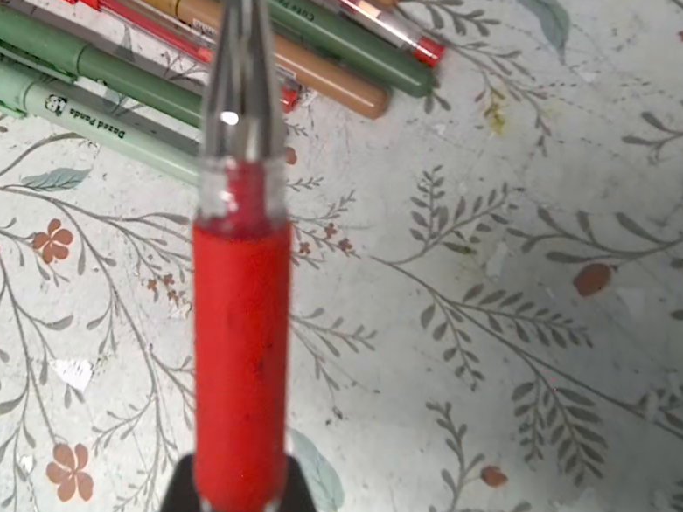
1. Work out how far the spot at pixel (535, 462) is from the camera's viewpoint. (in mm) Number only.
189
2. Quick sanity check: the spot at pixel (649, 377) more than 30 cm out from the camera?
No
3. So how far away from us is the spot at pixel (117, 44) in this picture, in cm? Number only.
20.5
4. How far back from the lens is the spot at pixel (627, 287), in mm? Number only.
188
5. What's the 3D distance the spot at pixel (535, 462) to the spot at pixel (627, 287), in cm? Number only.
5.3
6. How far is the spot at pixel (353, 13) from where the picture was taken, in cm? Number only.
19.3
